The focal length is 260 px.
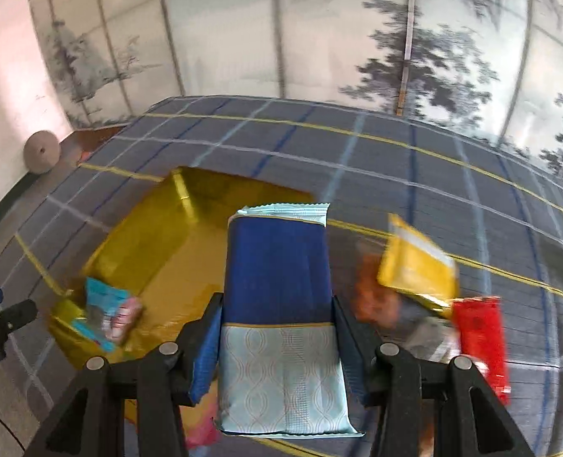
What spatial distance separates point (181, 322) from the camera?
0.19m

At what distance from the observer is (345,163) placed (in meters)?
0.35

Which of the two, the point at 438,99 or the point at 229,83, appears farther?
the point at 229,83

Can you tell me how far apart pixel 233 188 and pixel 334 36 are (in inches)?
32.47

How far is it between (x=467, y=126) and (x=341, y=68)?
547 millimetres

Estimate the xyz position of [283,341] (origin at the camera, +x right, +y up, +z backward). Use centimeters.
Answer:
(0.1, -4.5, -9.6)

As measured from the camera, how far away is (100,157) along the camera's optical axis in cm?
43.5

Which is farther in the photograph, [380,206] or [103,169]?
[103,169]

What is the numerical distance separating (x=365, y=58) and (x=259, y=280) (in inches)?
37.13

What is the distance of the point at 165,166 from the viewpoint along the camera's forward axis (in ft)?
1.23

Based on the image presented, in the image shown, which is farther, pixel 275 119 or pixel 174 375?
pixel 275 119

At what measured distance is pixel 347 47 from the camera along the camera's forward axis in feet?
2.41

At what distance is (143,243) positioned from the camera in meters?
0.26

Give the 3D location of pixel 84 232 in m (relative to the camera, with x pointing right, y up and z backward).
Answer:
(-0.281, -0.005, -0.288)

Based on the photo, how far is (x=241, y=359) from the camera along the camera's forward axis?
0.299 feet

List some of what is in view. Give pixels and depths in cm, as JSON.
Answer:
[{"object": "yellow packet", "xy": [415, 268], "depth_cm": 19.8}, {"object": "red packet", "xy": [480, 343], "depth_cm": 15.7}]

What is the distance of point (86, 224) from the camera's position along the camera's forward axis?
0.977ft

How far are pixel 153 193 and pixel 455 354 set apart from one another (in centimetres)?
32.8
